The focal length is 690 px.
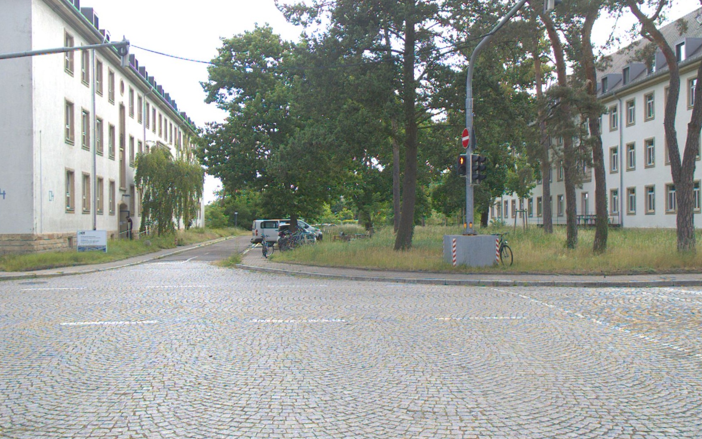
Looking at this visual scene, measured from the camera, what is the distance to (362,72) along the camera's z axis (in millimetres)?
26698

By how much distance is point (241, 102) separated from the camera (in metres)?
43.4

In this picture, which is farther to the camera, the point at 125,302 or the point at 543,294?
the point at 543,294

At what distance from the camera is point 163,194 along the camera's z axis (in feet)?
167

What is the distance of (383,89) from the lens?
27.7 metres

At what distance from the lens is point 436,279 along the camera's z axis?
19.2 metres

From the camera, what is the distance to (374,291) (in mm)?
15395

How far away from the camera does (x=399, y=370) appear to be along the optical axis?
24.0 feet

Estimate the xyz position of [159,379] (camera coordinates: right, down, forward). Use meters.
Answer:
(-1.95, 1.55, 6.98)

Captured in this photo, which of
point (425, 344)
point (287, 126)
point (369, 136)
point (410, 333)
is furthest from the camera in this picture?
point (287, 126)

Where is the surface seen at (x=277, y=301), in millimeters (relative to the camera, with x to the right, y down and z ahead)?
(-1453, 1545, 13595)

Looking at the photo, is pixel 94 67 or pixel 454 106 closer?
pixel 454 106

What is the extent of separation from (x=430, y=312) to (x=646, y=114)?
4956 centimetres

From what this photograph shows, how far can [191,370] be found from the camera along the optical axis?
731 cm

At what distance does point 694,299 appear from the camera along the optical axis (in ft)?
45.3

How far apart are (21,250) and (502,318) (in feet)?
85.6

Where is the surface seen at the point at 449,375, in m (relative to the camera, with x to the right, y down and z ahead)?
(1.02, 1.53, 7.11)

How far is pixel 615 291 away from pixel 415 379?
391 inches

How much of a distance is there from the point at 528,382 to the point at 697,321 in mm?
5612

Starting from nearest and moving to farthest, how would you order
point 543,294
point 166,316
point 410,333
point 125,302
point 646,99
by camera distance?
point 410,333, point 166,316, point 125,302, point 543,294, point 646,99

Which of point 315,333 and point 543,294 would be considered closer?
point 315,333

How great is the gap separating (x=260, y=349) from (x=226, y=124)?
37.5 m

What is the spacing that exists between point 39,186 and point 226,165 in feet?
39.4
